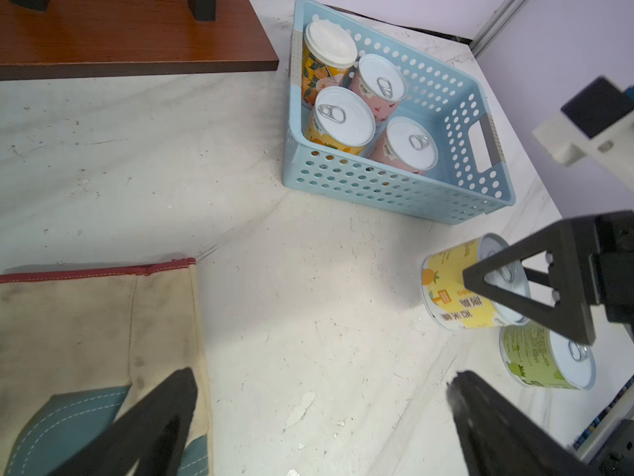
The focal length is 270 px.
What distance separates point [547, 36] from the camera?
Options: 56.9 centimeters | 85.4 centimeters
56.9 centimeters
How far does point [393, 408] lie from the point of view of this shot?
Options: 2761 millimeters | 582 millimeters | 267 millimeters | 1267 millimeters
267 millimeters
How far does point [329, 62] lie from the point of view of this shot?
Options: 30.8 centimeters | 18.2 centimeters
30.8 centimeters
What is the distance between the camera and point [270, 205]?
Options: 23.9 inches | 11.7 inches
11.7 inches
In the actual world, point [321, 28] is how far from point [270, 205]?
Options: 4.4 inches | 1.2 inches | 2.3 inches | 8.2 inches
8.2 inches
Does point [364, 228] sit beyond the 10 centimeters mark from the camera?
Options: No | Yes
Yes
